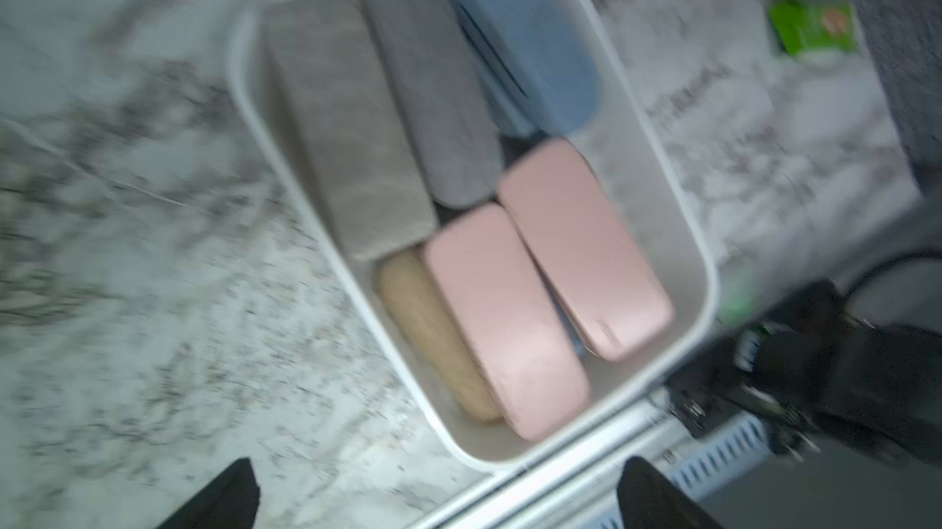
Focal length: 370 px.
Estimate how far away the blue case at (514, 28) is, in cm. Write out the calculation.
Real size ≈ 6.5 cm
Edges: (477, 51), (557, 2)
Size in the image = √((557 − 477)² + (51 − 2)²) = 94 px
Distance from the camera = focal length × real size ÷ size in the image = 370 × 6.5 ÷ 94 = 25.6 cm
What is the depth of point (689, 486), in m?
0.364
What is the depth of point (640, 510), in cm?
8.3
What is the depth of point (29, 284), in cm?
29.0
